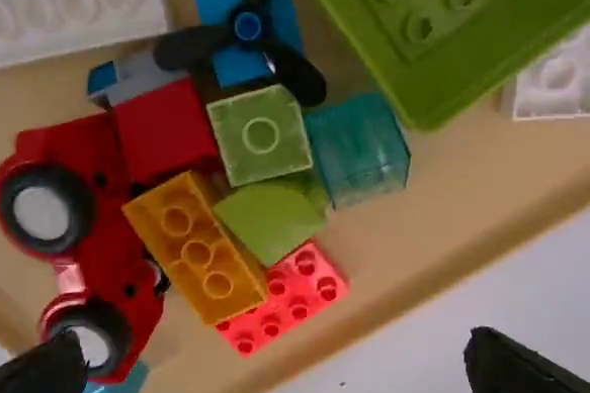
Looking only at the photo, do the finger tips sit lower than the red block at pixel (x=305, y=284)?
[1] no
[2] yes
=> 2
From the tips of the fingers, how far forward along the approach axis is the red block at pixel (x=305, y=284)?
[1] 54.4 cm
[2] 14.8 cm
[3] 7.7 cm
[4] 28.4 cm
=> 3
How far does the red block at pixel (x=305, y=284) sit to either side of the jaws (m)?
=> right: 0.013 m
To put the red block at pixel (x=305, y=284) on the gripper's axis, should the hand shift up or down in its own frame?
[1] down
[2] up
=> 1
